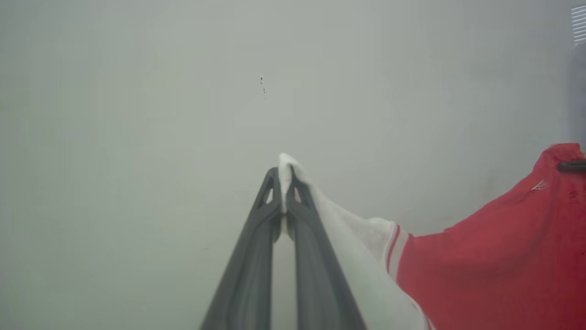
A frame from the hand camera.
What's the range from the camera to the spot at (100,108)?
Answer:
46.0 centimeters
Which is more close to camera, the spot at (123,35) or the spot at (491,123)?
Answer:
the spot at (123,35)
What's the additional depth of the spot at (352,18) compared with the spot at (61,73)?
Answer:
13.1 centimeters
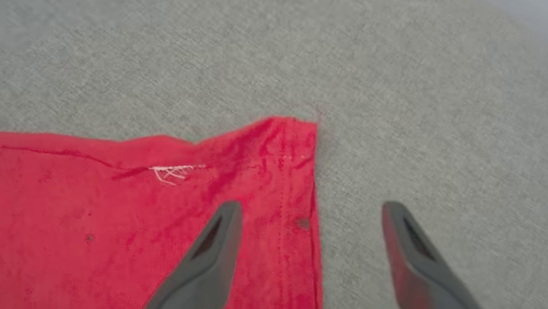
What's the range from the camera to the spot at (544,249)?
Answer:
19.9 centimeters
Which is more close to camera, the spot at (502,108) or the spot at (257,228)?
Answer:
the spot at (257,228)
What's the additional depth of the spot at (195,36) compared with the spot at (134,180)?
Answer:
3.1 centimeters
